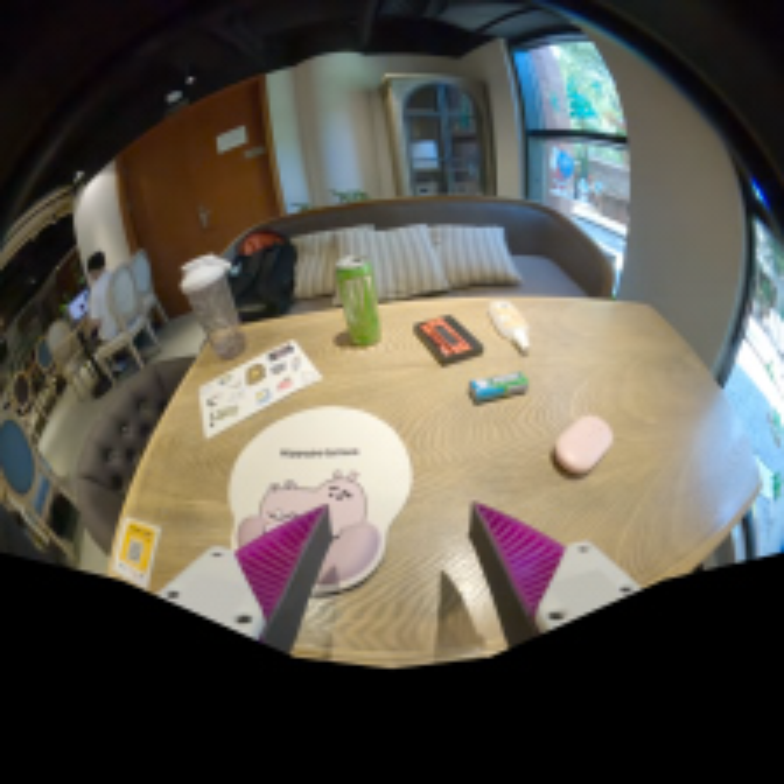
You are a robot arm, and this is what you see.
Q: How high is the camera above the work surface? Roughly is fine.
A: About 12 inches.
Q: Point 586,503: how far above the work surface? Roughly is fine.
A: About 0 inches.
